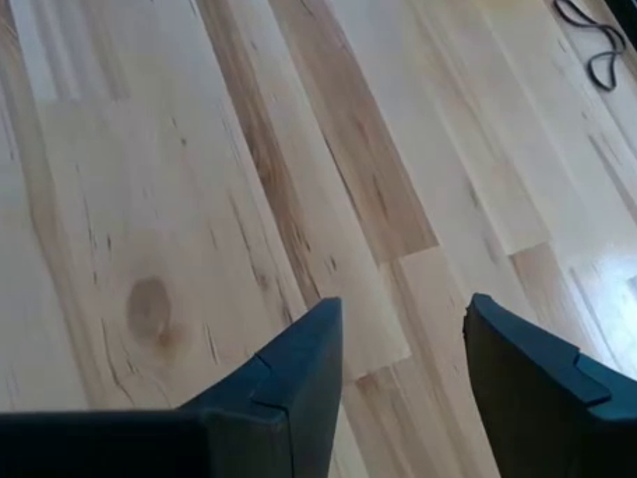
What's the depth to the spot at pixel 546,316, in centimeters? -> 26.0 cm
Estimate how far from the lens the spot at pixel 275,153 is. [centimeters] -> 24.5 cm
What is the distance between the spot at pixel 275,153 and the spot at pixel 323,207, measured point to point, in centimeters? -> 3.9 cm
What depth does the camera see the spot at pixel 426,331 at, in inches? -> 9.1 in
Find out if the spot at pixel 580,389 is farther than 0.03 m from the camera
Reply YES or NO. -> YES
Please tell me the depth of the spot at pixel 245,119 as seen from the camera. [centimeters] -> 24.7 cm
